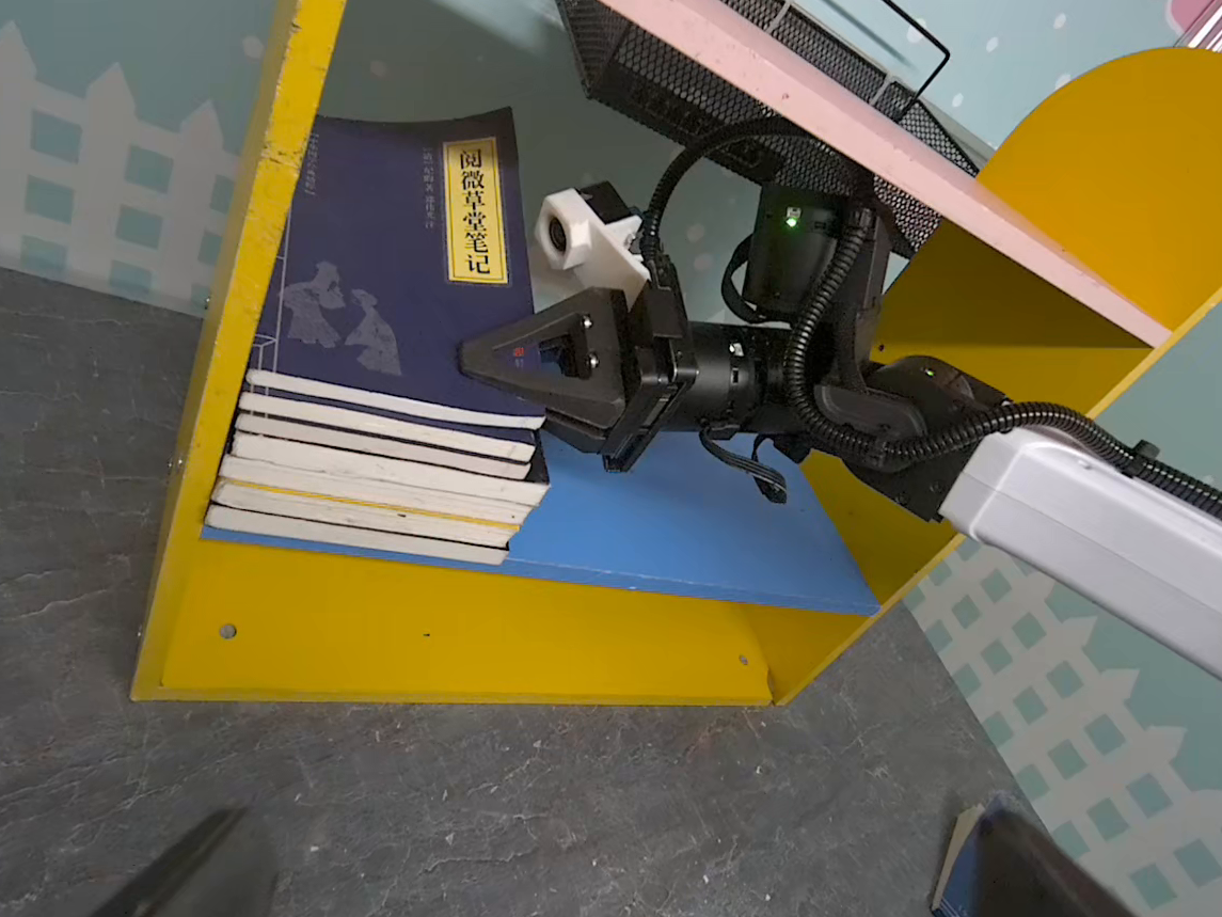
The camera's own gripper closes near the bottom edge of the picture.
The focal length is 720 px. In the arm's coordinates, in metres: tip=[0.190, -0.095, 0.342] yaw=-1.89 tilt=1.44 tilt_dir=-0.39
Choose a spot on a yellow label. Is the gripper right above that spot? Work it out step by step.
Yellow label: pixel (476, 242)
Going straight down, the gripper lands: below the image
Gap right in the image: about -0.039 m
Gap up in the image: about 0.332 m
Image right, in the arm's axes = (cos(yaw), sin(yaw)) = (cos(-1.89), sin(-1.89)) = (-0.314, -0.949)
Image up, in the arm's axes = (-sin(yaw), cos(yaw)) = (0.949, -0.314)
Move = gap right * image right + gap up * image up = -0.039 * (-0.314, -0.949) + 0.332 * (0.949, -0.314) = (0.327, -0.067) m
New position = tip + move = (0.190, -0.095) + (0.327, -0.067) = (0.517, -0.162) m
Length of the move = sqrt(0.327^2 + (-0.067)^2) = 0.334 m
Lined up (within 0.02 m)? 0.334 >= 0.02, so no
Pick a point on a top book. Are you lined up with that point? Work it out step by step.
Top book: pixel (405, 251)
Going straight down, the gripper lands: below the image
Gap right in the image: about -0.071 m
Gap up in the image: about 0.313 m
Image right, in the arm's axes = (cos(yaw), sin(yaw)) = (cos(-1.89), sin(-1.89)) = (-0.314, -0.949)
Image up, in the arm's axes = (-sin(yaw), cos(yaw)) = (0.949, -0.314)
Move = gap right * image right + gap up * image up = -0.071 * (-0.314, -0.949) + 0.313 * (0.949, -0.314) = (0.319, -0.031) m
New position = tip + move = (0.190, -0.095) + (0.319, -0.031) = (0.509, -0.126) m
Length of the move = sqrt(0.319^2 + (-0.031)^2) = 0.321 m
Lined up (within 0.02 m)? 0.321 >= 0.02, so no
